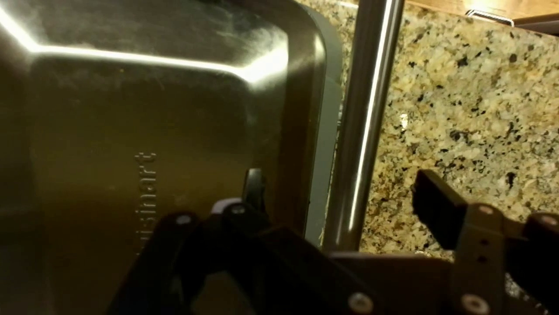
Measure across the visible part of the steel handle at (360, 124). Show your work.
Real span: about 1.8 cm
Edges: (342, 122), (380, 127)
Span in the image = sqrt((380 - 342)^2 + (127 - 122)^2) = 38 px
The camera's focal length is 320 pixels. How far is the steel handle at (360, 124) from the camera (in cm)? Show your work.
Depth = focal length * real span / span in the image = 320 * 1.8 / 38 = 15.2 cm
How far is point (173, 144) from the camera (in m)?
0.195
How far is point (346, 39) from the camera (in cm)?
33.1
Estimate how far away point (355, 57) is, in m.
0.147
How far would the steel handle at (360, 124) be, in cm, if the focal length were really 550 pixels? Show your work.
Depth = focal length * real span / span in the image = 550 * 1.8 / 38 = 26.1 cm
